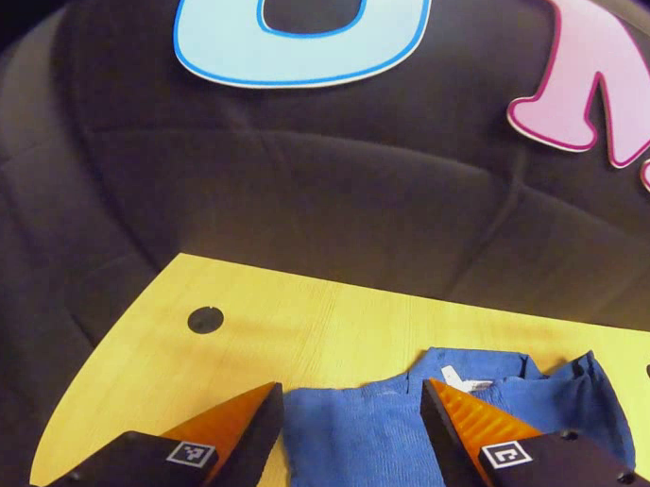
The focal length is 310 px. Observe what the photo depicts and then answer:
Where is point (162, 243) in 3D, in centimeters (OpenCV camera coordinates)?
(-30.8, -0.9, 51.5)

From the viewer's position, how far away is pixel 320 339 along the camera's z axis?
0.403 metres

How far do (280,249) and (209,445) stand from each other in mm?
387

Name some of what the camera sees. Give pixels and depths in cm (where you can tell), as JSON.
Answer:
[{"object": "white tag", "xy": [455, 378]}, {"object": "blue knitted garment", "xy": [372, 475], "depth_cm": 22.0}, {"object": "light wooden table", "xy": [313, 332], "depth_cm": 41.3}]

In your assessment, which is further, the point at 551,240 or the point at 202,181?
the point at 202,181

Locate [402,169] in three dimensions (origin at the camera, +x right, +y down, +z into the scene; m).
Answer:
(0.086, -0.097, 0.326)

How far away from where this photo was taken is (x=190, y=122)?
1.093 ft

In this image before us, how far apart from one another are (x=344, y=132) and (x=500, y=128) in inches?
6.62

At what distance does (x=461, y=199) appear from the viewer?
1.086 feet

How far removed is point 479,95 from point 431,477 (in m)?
0.457

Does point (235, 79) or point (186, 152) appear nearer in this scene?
point (235, 79)

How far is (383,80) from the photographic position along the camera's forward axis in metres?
0.264

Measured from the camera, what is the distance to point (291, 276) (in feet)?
1.646

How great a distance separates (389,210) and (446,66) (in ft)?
0.688

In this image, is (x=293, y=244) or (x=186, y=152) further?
(x=293, y=244)

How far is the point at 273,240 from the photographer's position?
0.445 metres

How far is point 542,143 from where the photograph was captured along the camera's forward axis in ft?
0.830

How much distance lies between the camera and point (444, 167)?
31.0 cm
